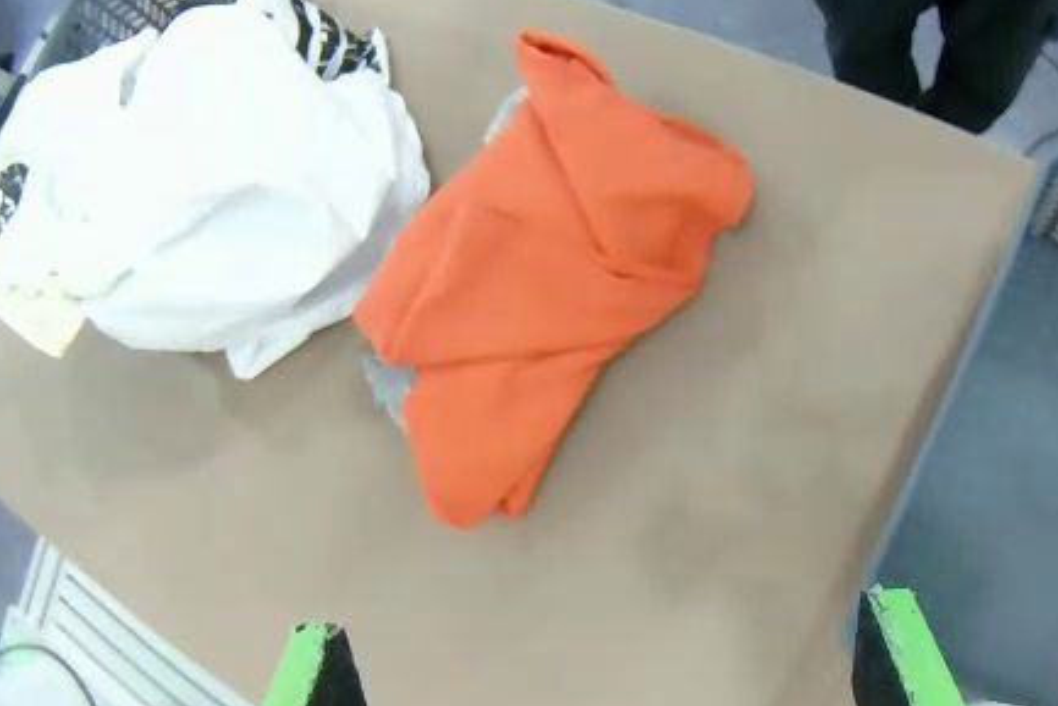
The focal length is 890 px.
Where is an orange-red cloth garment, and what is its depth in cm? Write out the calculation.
Position in the image: (572, 233)
Opposite edges: (418, 466), (644, 106)
Apparent size = sqrt((644 - 418)**2 + (466 - 106)**2) = 425 px
Actual size ~ 26.7 cm
Depth = focal length * actual size / apparent size = 890 * 26.7 / 425 = 55.9 cm
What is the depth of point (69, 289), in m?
0.52
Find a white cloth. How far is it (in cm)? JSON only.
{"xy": [191, 194], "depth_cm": 50.2}
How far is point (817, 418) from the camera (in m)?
0.56
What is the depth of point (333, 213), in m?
0.54
